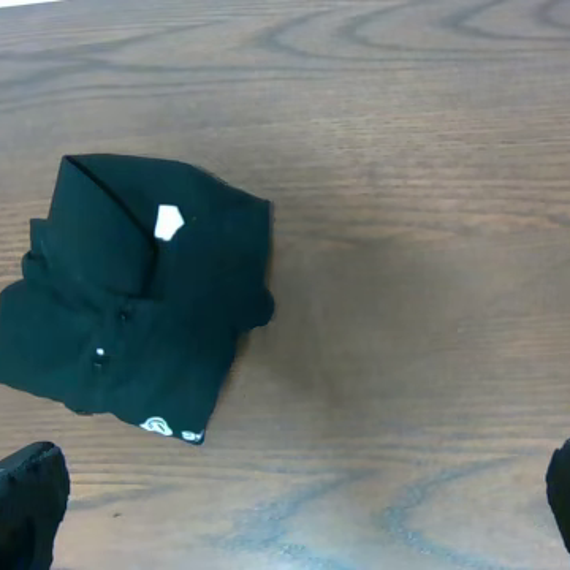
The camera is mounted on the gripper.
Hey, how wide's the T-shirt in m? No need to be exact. 0.18
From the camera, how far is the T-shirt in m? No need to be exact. 0.38
